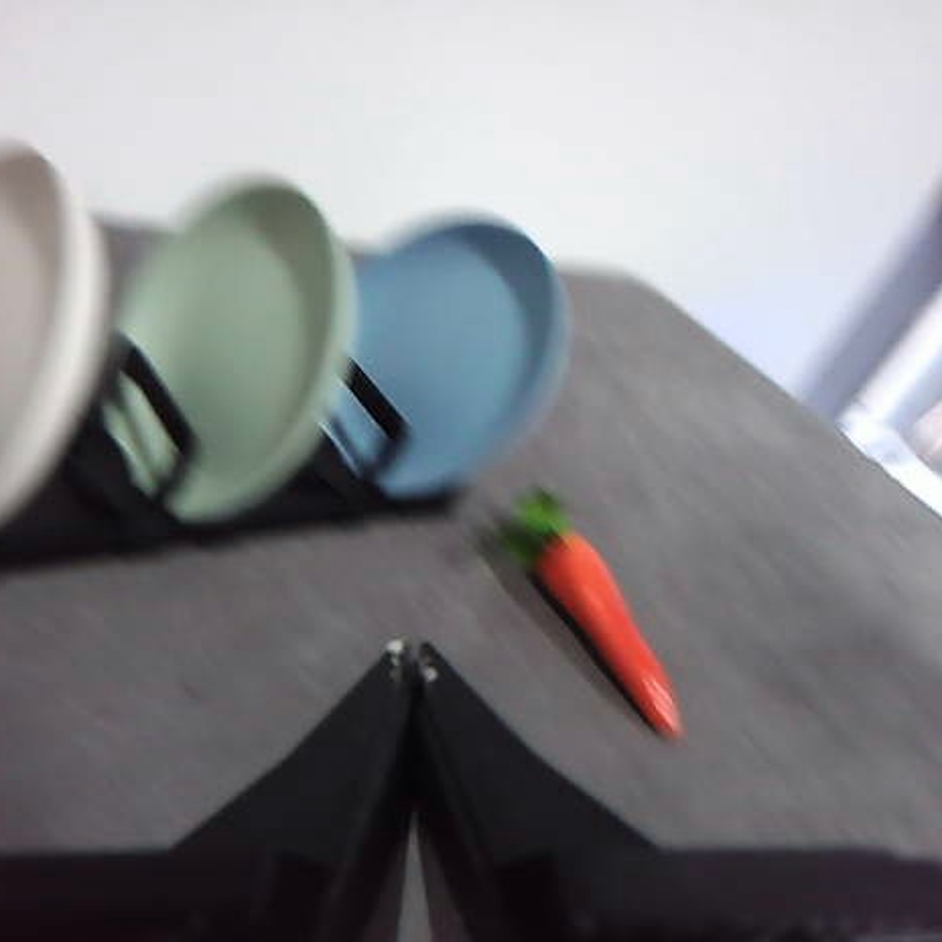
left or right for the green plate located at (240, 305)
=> Left
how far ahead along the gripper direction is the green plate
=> 43.1 cm
